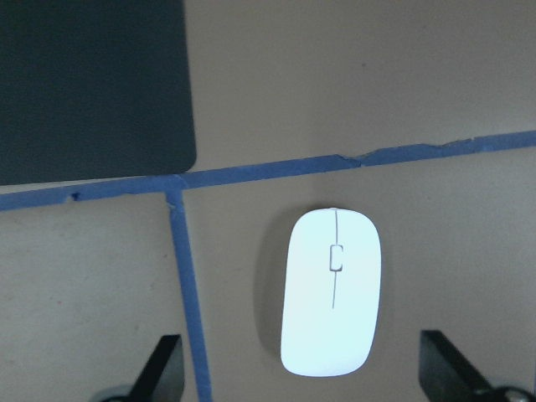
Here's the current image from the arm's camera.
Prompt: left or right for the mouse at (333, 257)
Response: right

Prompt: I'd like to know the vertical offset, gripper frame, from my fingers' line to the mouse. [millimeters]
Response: up: 20 millimeters

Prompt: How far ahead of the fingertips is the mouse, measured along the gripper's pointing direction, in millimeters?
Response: ~67 millimeters

